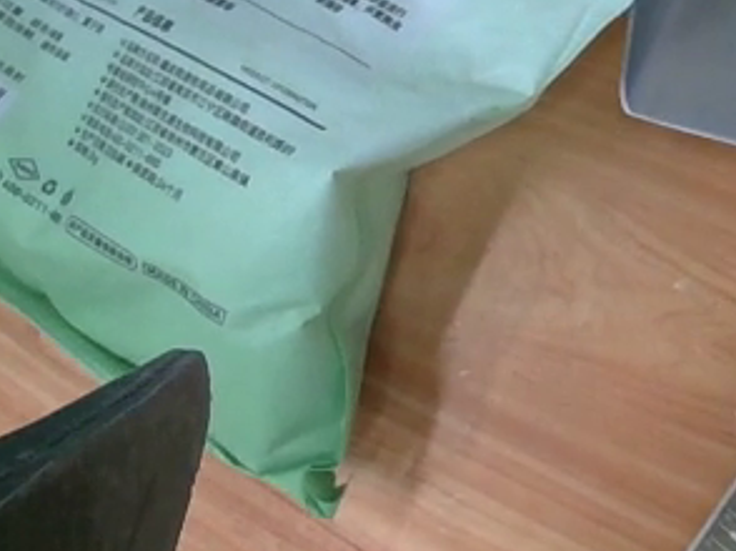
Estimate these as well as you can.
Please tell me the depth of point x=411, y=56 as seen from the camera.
about 27.3 centimetres
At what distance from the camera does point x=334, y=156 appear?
about 25.8 centimetres
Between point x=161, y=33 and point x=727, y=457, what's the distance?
about 21.0 centimetres
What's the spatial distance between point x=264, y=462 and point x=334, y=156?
about 9.2 centimetres
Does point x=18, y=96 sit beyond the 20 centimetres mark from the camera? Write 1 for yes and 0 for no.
1
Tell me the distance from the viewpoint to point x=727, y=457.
about 27.8 centimetres
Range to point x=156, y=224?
about 28.2 centimetres
